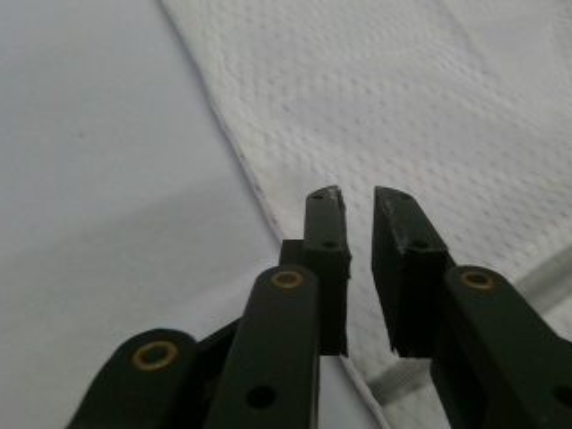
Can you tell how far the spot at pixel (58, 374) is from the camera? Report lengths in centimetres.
11.6
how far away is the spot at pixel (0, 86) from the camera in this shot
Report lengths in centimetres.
13.5
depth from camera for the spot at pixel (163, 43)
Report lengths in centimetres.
15.5
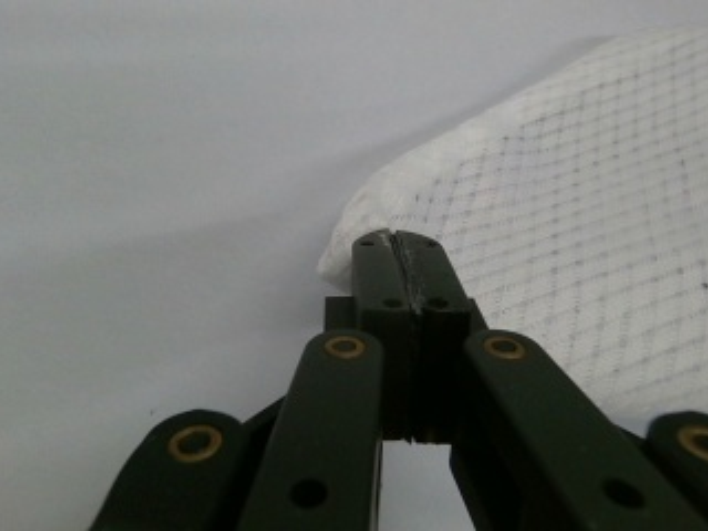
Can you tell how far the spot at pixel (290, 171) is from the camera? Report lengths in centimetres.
15.8
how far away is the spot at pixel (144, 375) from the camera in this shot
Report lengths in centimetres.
12.5
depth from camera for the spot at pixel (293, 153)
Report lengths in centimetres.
16.0
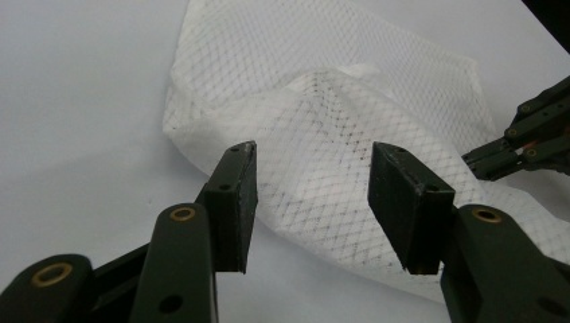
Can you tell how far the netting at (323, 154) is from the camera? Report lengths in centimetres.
18.6
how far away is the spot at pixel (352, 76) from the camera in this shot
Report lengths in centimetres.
23.6
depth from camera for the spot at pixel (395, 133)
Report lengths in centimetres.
20.6
